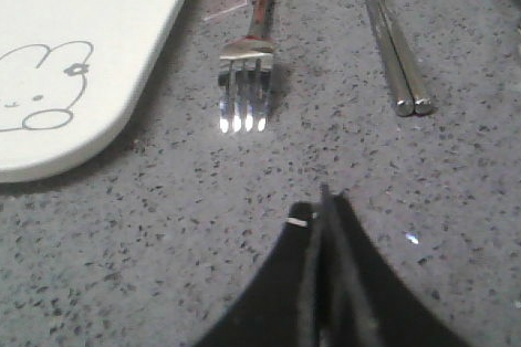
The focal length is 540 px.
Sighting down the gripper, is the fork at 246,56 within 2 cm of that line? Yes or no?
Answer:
no
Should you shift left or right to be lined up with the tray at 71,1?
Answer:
left
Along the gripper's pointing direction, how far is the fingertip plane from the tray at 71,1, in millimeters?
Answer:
around 220 mm
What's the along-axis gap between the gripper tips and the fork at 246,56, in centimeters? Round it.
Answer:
around 13 cm
